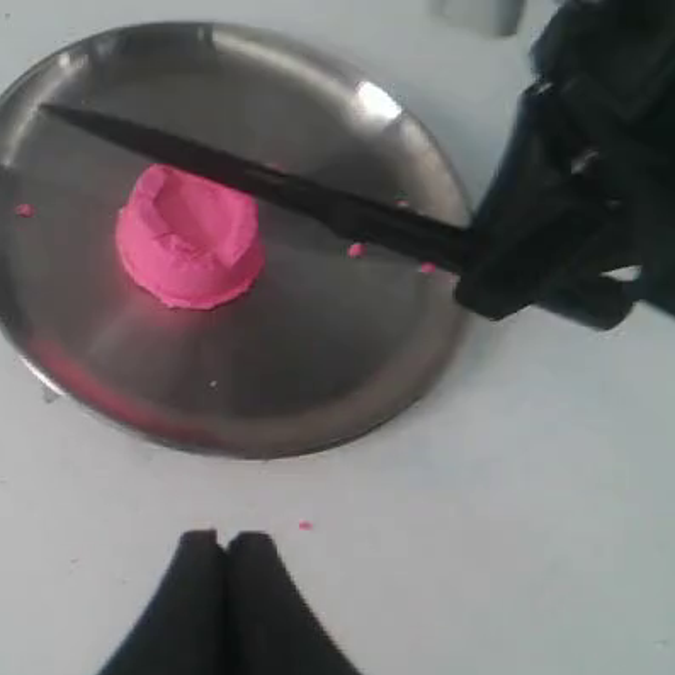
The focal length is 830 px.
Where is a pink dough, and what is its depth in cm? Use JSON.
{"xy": [189, 245], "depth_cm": 37.5}
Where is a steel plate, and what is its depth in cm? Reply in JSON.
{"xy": [337, 340], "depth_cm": 40.1}
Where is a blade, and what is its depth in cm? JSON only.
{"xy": [359, 220], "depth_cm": 31.7}
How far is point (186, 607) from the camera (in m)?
0.093
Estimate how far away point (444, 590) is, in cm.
35.6
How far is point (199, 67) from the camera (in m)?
0.467
